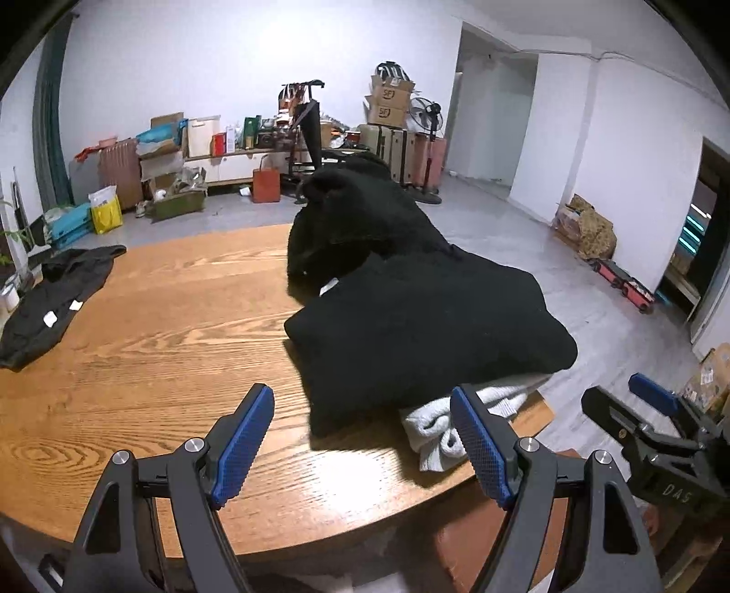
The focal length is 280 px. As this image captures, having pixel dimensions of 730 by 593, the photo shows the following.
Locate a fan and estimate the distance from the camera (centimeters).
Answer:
(433, 109), 218.5 centimeters

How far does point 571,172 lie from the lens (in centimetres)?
245.2

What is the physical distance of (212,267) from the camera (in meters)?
0.507

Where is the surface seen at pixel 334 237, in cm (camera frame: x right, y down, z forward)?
(-4.3, -10.7, 41.2)

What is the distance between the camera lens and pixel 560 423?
2.573 feet

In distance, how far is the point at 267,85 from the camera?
6.199 feet

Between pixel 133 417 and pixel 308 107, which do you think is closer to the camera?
pixel 133 417

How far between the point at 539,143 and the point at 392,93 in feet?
7.015

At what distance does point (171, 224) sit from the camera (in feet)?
5.423

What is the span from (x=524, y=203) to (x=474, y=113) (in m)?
1.618

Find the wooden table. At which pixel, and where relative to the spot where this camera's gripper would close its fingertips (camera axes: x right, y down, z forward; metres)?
(151, 338), offset (-0.331, 0.011, 0.218)

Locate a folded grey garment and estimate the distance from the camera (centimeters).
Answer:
[432, 427], 24.0 centimeters

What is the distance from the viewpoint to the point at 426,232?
0.456 metres

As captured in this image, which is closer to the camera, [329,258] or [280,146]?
[329,258]

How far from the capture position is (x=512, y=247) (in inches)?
80.63

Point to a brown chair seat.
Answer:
(479,552)

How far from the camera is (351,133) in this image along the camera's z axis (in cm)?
238.8

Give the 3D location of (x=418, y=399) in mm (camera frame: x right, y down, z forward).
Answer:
(55, 89, 264)

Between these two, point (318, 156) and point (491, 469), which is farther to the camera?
point (318, 156)

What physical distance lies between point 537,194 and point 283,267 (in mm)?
3794

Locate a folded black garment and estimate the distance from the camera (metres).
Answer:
[424,324], 0.315 metres

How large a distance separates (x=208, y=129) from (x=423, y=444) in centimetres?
263.3
